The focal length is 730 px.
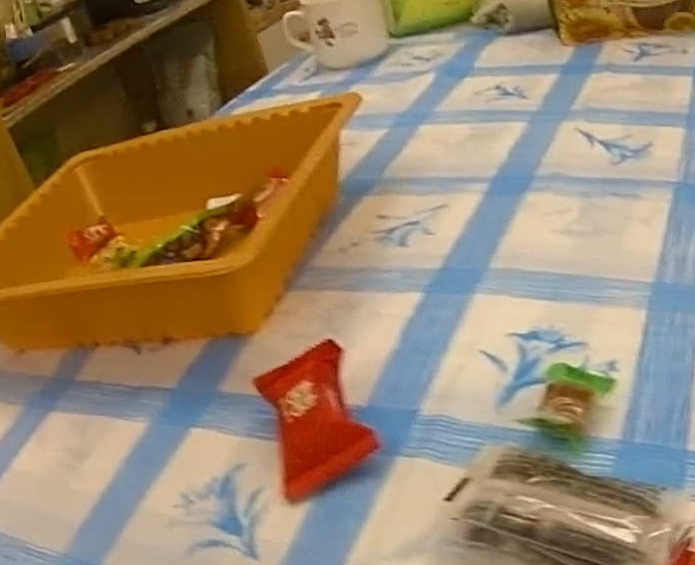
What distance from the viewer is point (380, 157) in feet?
1.895

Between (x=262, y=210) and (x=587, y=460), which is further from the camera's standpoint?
(x=262, y=210)

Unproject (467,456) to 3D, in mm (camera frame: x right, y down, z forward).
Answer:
(50, 74, 306)

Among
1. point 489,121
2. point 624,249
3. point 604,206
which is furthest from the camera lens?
point 489,121

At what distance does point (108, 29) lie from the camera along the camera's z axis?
1.248 meters

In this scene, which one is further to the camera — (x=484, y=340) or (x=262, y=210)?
(x=262, y=210)

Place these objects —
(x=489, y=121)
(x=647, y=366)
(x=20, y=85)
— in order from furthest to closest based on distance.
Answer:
(x=20, y=85) > (x=489, y=121) > (x=647, y=366)

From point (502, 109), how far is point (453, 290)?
10.02 inches

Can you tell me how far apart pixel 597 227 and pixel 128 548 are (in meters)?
0.310

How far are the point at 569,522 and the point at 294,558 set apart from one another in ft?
0.377

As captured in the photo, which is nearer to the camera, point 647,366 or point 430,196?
point 647,366

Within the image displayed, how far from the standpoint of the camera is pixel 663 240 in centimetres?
39.7

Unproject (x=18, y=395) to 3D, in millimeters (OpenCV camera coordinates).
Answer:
(-221, 64, 460)

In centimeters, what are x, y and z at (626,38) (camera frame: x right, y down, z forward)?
(26.8, -25.8, 69.2)

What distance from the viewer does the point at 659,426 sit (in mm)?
289

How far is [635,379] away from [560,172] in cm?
20.7

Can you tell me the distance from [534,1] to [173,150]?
1.362ft

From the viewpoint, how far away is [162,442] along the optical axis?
14.72 inches

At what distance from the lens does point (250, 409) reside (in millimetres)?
374

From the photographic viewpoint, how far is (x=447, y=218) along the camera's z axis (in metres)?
0.474

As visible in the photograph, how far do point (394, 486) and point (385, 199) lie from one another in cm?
25.6

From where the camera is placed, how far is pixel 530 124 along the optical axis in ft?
1.843

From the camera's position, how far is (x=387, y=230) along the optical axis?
0.481 m
